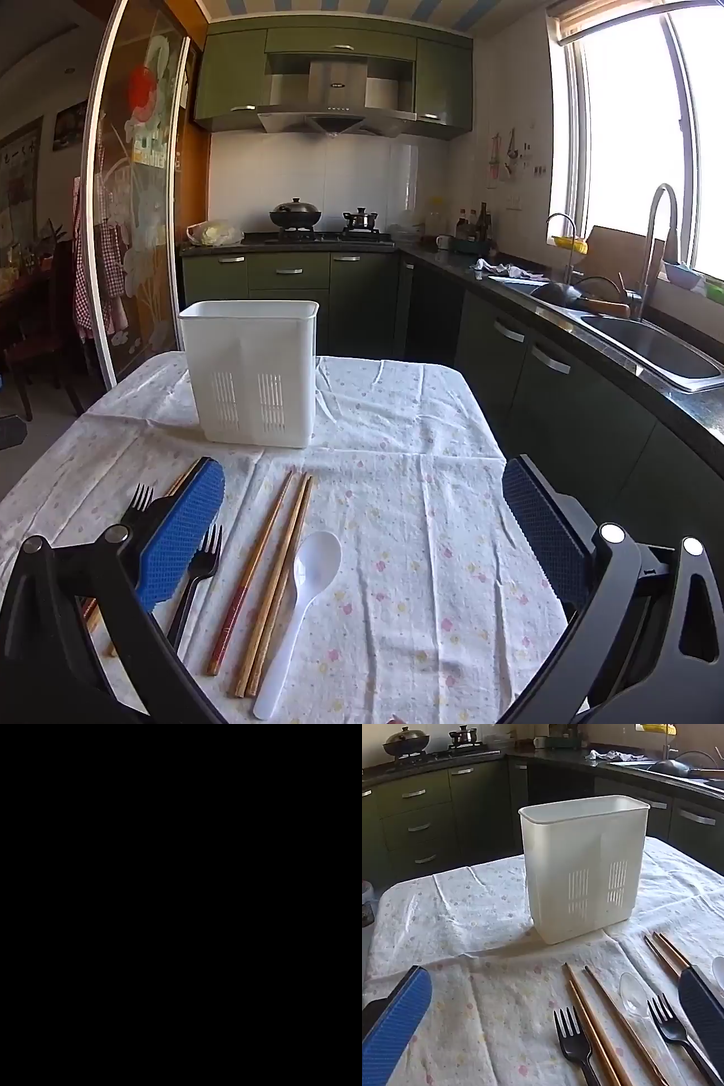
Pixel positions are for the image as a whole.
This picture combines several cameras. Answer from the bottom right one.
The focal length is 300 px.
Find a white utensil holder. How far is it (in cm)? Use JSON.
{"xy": [583, 869], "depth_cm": 32.7}
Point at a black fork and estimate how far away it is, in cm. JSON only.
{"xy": [592, 1078], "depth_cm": 21.2}
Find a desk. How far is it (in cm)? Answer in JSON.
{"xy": [470, 918], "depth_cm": 41.9}
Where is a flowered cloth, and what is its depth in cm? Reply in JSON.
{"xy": [483, 1078], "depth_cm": 21.4}
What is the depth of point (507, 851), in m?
2.19
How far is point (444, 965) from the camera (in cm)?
33.2
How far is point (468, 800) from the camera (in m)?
1.83
